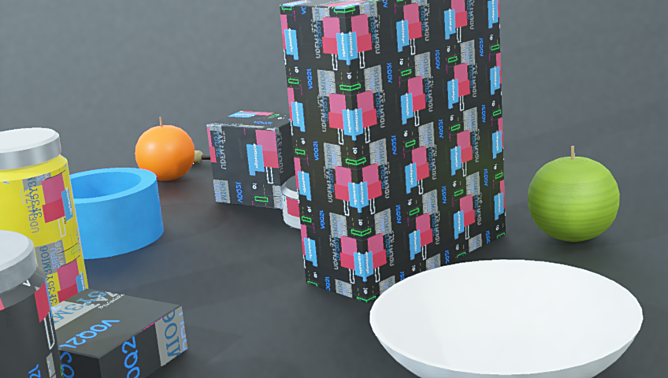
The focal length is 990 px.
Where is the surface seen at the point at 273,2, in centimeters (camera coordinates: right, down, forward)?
(-14.9, -46.0, 244.6)

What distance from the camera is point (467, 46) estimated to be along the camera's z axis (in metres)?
0.715

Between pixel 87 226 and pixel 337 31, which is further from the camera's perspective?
pixel 87 226

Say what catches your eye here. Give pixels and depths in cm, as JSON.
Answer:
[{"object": "bowl", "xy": [506, 320], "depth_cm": 62.5}, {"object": "box", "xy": [251, 157], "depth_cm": 89.3}]

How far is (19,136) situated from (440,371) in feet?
1.064

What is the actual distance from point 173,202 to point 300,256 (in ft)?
0.682

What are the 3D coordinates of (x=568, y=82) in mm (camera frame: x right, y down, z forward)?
(310, -141, 1308)

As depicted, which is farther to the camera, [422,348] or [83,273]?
[83,273]

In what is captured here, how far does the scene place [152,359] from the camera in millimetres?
607

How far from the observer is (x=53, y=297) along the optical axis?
65.5 cm

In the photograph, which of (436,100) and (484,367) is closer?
(484,367)

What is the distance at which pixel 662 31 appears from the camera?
1.622 m

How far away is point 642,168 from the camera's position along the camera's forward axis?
36.49 inches

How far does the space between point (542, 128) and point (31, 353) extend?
720 millimetres

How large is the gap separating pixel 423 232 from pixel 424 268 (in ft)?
0.092

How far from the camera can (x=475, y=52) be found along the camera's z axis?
0.723 m

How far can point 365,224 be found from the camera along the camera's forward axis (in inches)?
26.32

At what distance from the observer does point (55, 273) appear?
2.142ft
